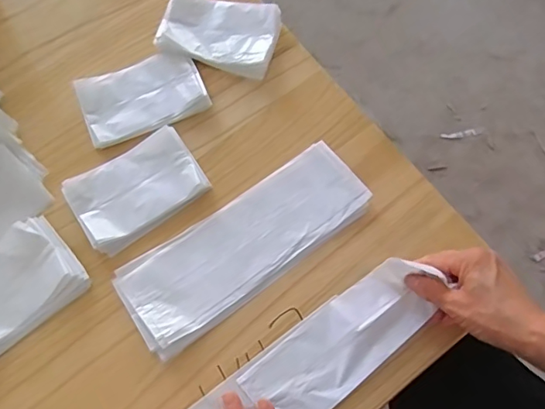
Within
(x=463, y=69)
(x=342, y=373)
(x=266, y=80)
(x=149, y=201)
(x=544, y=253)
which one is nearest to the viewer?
(x=342, y=373)

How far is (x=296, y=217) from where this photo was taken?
0.509 m

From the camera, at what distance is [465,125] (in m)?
1.058

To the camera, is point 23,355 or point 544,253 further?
point 544,253

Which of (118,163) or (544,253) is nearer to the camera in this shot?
(118,163)

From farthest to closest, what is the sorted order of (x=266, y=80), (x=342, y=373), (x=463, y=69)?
(x=463, y=69) > (x=266, y=80) > (x=342, y=373)

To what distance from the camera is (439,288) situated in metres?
0.446

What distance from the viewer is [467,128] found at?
1.055 meters

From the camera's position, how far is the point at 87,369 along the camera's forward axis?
1.529 ft

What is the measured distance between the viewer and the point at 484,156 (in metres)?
1.038

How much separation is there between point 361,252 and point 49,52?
410 mm

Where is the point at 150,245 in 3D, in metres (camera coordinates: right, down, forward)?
(-0.122, 0.041, 0.503)

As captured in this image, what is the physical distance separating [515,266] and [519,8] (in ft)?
1.875

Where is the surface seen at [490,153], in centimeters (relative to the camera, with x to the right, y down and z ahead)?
(44.9, -10.4, 104.0)

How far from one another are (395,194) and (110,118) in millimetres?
314

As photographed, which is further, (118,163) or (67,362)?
(118,163)

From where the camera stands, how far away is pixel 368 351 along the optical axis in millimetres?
467

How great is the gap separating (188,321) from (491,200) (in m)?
0.754

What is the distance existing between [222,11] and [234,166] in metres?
0.192

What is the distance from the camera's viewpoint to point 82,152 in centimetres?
53.5

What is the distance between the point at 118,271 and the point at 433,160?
0.742 m

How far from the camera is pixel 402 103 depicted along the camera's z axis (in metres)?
1.059

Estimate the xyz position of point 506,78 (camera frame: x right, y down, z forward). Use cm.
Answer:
(50.3, -27.0, 108.5)
